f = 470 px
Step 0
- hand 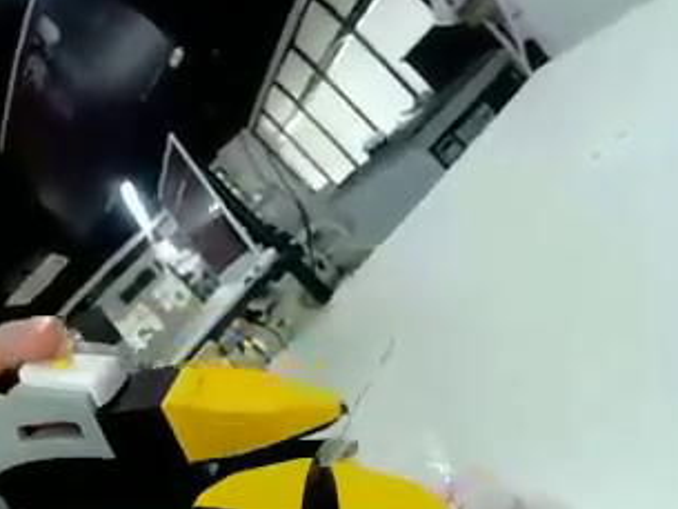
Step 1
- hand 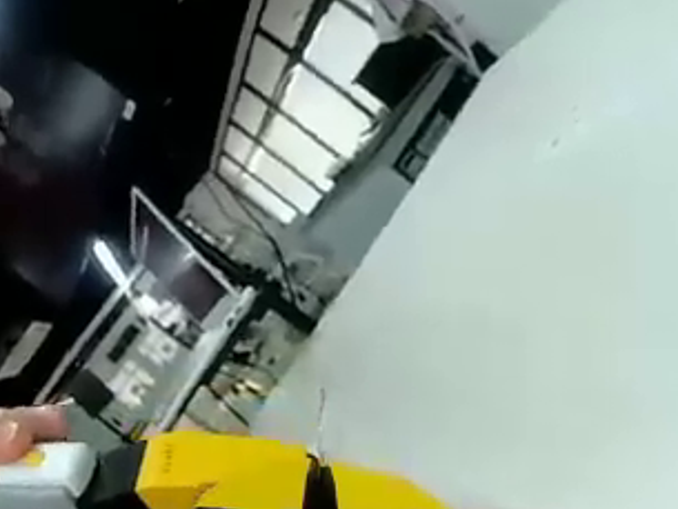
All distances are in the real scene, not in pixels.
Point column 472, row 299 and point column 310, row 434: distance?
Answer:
9.2 inches
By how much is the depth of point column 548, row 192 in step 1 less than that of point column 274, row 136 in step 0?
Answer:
201.7 inches
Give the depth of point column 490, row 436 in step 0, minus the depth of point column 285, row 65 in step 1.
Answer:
-161.2 inches
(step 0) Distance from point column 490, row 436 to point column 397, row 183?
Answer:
99.1 inches
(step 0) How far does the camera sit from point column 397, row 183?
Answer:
106.1 inches
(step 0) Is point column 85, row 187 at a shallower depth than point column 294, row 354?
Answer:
No
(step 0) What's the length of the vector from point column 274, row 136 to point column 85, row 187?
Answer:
191.0 inches
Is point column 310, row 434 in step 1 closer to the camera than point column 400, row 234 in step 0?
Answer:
Yes
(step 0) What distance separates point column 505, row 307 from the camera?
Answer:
13.6 inches
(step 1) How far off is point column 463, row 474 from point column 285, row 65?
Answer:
180.7 inches
